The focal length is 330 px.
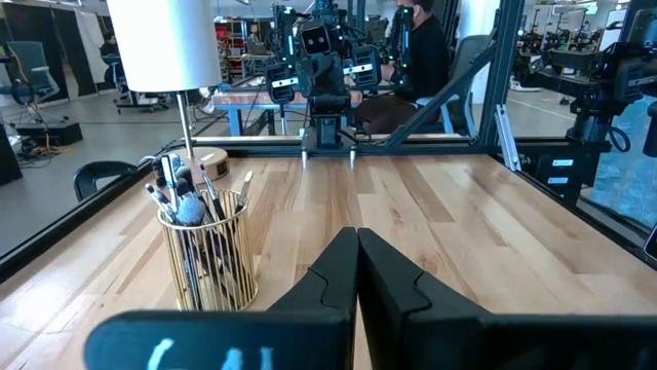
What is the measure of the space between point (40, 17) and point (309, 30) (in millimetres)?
4678

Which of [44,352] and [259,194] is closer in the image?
[44,352]

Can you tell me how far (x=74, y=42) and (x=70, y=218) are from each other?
478.1 cm

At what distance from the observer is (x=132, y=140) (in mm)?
3425

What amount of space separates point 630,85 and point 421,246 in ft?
2.020

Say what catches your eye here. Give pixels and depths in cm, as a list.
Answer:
- cup (208,258): 29.3 cm

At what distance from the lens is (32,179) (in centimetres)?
258.7

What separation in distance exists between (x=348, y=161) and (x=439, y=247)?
34.5cm

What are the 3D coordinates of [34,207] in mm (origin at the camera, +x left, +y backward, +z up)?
(1962, -2176, -122)

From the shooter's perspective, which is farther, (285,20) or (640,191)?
(640,191)

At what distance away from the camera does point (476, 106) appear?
2.687 ft

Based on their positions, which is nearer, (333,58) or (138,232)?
(138,232)

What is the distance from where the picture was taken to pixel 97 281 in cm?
36.6

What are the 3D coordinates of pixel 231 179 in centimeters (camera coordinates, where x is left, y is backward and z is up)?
(19.0, -63.4, 1.8)

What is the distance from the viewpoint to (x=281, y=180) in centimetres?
62.8

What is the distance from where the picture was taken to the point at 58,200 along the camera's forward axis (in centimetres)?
225.1

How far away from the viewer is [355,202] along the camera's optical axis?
54.3 centimetres

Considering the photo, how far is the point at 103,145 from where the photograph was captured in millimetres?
3330
